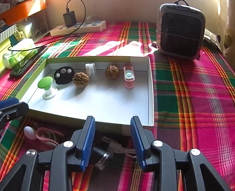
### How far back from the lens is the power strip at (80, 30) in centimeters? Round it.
Close to 45 centimetres.

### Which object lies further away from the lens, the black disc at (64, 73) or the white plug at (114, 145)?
The black disc.

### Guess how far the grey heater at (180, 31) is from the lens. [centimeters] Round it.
23 centimetres or so.

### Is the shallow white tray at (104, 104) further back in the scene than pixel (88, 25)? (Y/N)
N

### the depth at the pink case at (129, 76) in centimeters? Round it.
Somewhere near 22 centimetres.

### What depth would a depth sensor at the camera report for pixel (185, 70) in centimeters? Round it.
The camera is 26 centimetres from pixel (185, 70).

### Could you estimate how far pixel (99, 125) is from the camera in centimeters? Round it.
It's roughly 16 centimetres from the lens.

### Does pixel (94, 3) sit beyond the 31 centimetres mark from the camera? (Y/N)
Y

